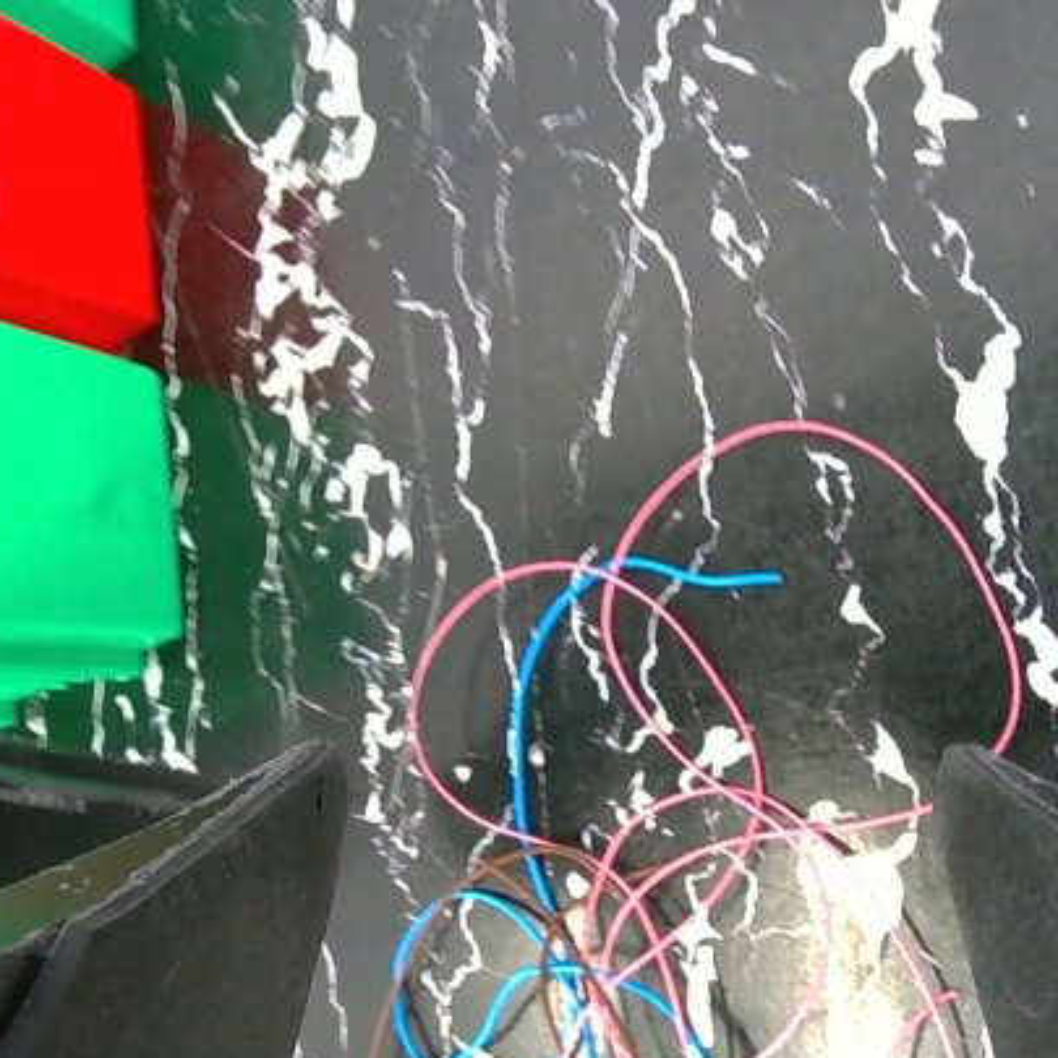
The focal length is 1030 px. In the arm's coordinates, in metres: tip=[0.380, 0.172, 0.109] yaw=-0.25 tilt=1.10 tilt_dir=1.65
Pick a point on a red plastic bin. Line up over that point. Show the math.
Red plastic bin: at (16, 184)
Spot straight below the gripper: (870, 773)
Offset right in the picture ≈ -0.264 m
Offset up in the picture ≈ 0.197 m
Picture right, in the arm's axes = (cos(yaw), sin(yaw)) = (cos(-0.25), sin(-0.25)) = (0.969, -0.247)
Picture up, in the arm's axes = (-sin(yaw), cos(yaw)) = (0.247, 0.969)
Move = offset right × picture right + offset up × picture up = -0.264 × (0.969, -0.247) + 0.197 × (0.247, 0.969) = (-0.207, 0.256) m
Target = tip + move = (0.380, 0.172) + (-0.207, 0.256) = (0.173, 0.428) m
Length of the move = √((-0.207)² + 0.256²) = 0.329 m
Lined up to begin with (within 0.02 m)? 0.329 ≥ 0.02, so no
